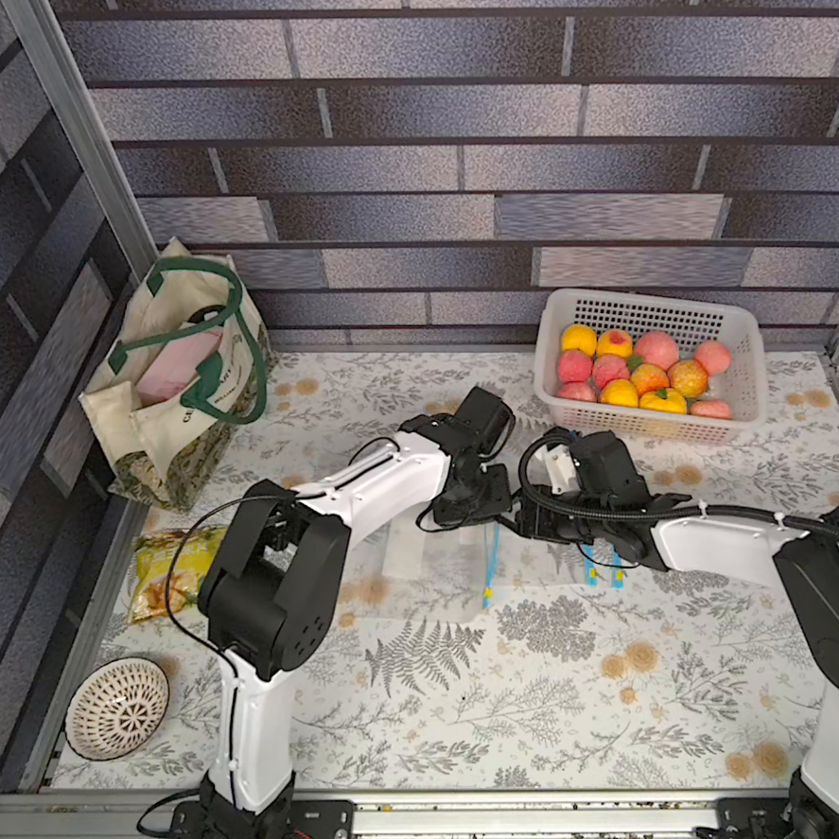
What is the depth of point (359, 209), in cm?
106.0
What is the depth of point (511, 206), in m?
1.060
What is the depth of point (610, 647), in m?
0.893
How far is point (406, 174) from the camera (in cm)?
101.9
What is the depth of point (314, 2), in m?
0.836
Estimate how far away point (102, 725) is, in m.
0.812
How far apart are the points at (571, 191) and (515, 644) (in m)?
0.661
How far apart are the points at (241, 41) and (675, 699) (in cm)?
99.3
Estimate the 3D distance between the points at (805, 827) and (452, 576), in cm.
49.1
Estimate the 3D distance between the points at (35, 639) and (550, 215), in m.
0.918
